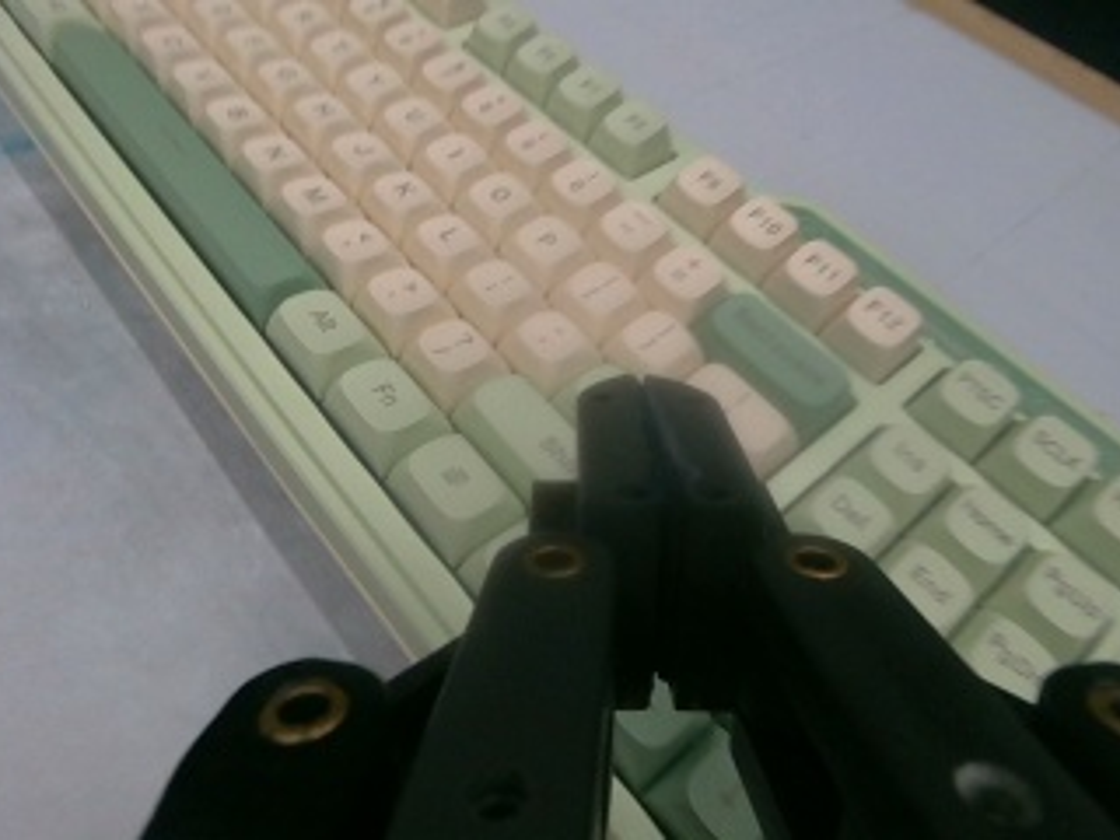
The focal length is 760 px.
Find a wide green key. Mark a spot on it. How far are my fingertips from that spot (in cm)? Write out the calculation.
Where the fingertips would meet: pixel (639, 464), depth ≈ 11.2 cm
Wide green key: pixel (264, 271), depth ≈ 16.6 cm
Forward = object depth - fingertip depth = 16.6 - 11.2 = 5.4 cm
Right of the fingertips ≈ -7.8 cm
Down from the fingertips ≈ -3.9 cm
Total distance = √(forward² + right² + down²) = √(5.4² + (-7.8)² + (-3.9)²) = 10.3 cm
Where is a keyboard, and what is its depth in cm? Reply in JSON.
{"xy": [428, 236], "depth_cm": 17.8}
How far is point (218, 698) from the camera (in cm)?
14.0
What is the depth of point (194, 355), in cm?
17.3
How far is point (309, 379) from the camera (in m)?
0.16
